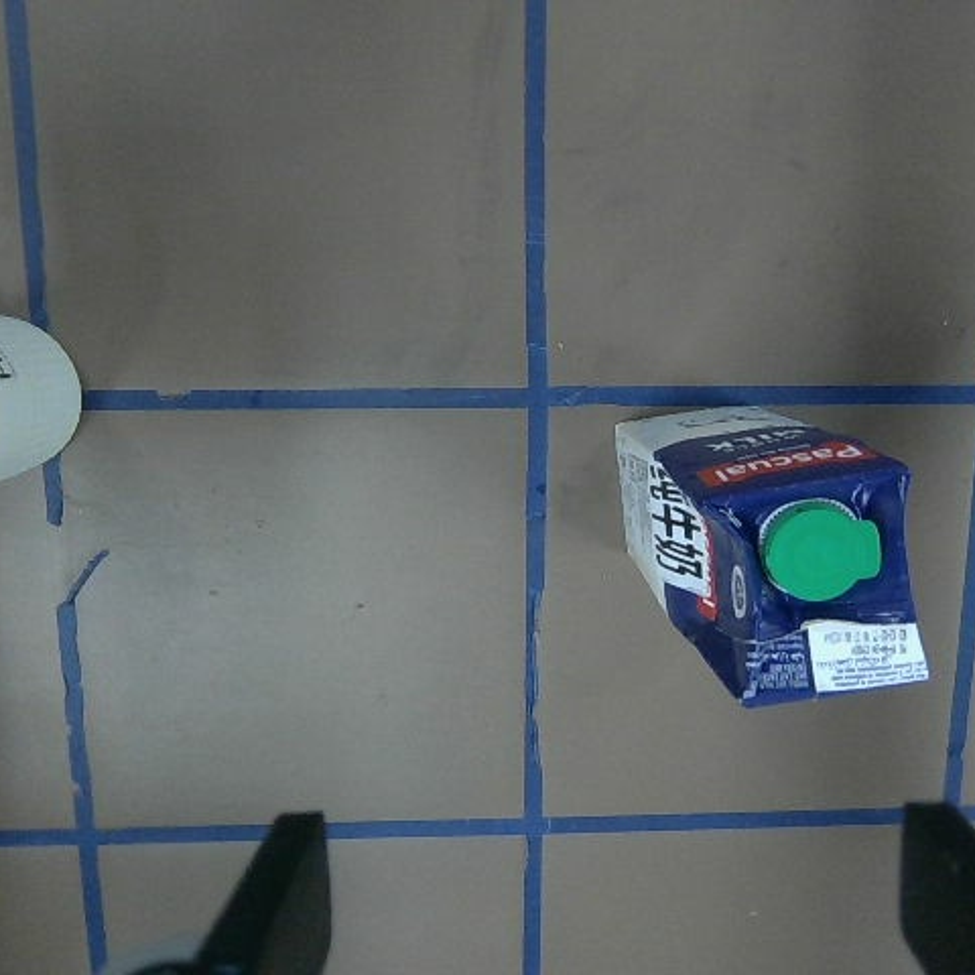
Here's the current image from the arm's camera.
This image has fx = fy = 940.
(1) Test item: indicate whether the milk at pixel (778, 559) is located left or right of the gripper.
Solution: right
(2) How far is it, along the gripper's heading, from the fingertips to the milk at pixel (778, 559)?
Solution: Estimated 0.145 meters.
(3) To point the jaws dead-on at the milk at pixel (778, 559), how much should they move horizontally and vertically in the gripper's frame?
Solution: Move 0.065 meters right and 0.022 meters up.
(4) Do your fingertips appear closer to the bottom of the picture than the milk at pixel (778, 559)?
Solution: Yes.
